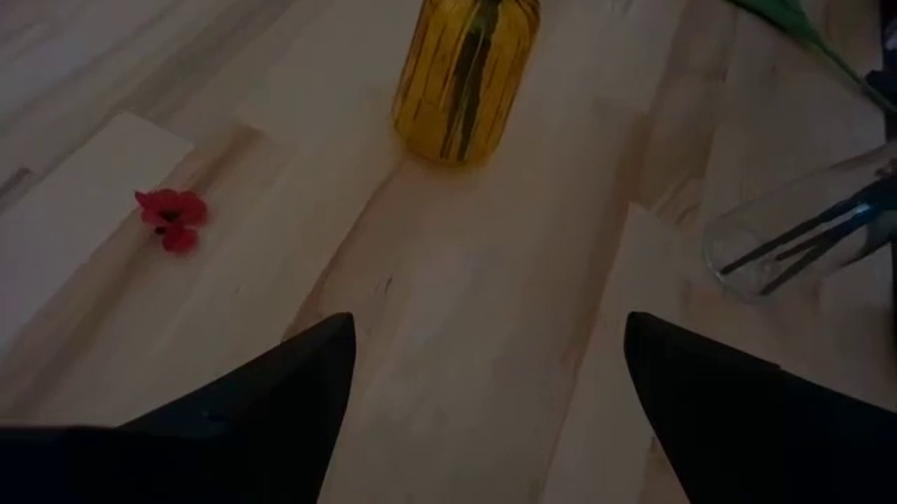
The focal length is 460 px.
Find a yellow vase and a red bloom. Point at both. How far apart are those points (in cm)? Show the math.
Yellow vase: at (474, 34), depth ≈ 20.5 cm
Red bloom: at (175, 210), depth ≈ 22.0 cm
Difference in the image plane ≈ 16.5 cm
Depth difference = 22.0 − 20.5 = 1.5 cm
Distance = √(difference in the image plane² + depth difference²) = √(16.5² + 1.5²) = 16.6 cm
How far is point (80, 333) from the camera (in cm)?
19.5
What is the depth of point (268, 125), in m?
0.26
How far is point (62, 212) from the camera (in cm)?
21.3
